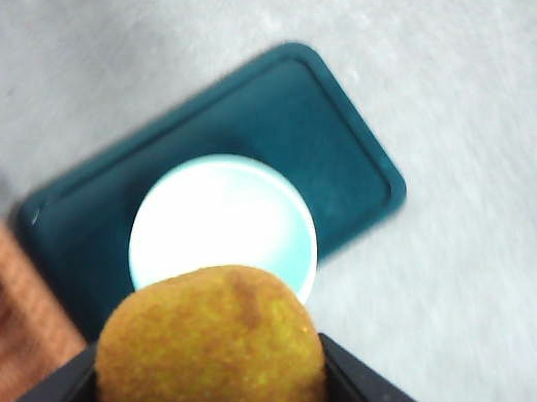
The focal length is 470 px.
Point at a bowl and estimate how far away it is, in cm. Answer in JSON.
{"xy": [222, 226], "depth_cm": 34.8}
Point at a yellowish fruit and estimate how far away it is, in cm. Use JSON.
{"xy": [212, 380], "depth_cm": 9.2}
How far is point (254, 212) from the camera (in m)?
0.338
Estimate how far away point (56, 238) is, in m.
0.346
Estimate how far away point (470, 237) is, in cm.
37.2
